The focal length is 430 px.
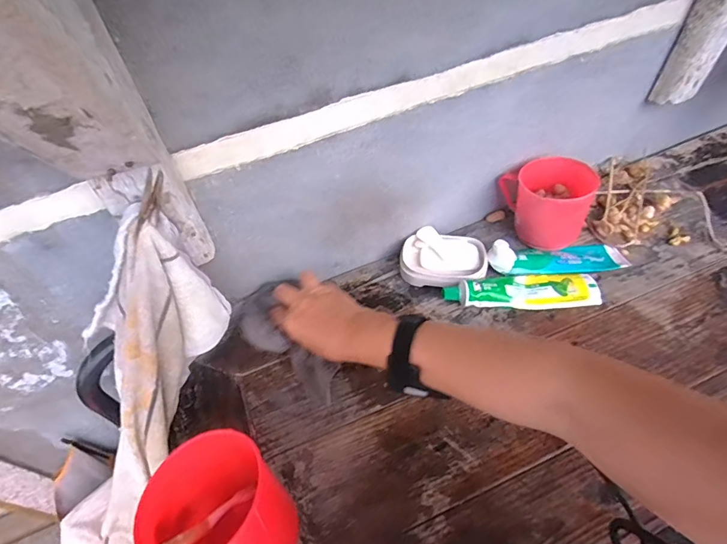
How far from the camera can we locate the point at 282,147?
0.444 meters

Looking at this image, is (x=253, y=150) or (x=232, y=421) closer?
(x=253, y=150)

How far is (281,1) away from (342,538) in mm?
483

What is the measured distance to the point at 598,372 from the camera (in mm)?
306

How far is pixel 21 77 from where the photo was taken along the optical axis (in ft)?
0.634

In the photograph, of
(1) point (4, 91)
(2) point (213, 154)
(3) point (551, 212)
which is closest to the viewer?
(1) point (4, 91)

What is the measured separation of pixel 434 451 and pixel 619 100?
1.761ft

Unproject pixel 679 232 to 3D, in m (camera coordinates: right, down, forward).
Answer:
(0.457, -0.058, 0.622)

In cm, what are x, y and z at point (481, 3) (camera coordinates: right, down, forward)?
(11.6, -26.4, 42.2)

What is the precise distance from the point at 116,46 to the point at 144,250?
0.514 ft

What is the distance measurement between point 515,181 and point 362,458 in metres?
0.411

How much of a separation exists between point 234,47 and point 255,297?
1.041ft

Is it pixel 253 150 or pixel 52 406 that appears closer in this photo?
pixel 253 150

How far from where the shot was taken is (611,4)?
48.6 centimetres

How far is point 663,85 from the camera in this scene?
1.966ft

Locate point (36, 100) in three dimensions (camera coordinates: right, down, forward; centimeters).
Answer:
(-16.2, -8.5, 21.3)

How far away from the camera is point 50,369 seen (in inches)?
21.21

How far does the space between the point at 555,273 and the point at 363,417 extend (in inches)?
12.51

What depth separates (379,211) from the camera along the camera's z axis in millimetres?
563

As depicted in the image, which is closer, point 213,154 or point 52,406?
point 213,154

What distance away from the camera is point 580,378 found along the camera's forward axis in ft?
1.014

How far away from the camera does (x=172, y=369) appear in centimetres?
44.1

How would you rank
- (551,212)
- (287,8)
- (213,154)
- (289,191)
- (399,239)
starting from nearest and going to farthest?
(287,8) < (213,154) < (289,191) < (551,212) < (399,239)
